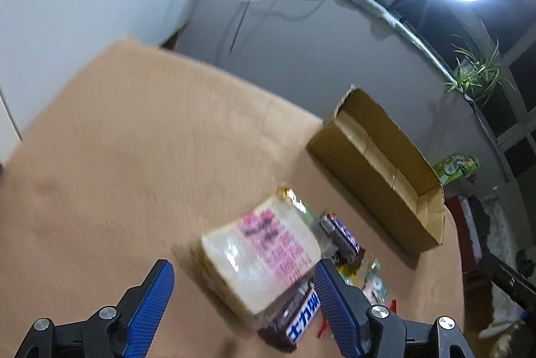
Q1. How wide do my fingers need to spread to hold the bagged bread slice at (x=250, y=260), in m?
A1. 0.07

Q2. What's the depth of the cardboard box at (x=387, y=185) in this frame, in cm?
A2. 27

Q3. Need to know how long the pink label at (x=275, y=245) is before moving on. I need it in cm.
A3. 7

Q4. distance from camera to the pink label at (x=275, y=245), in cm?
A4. 20

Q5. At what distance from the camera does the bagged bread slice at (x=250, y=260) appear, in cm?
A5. 19

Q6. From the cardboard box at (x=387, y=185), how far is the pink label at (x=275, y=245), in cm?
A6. 18

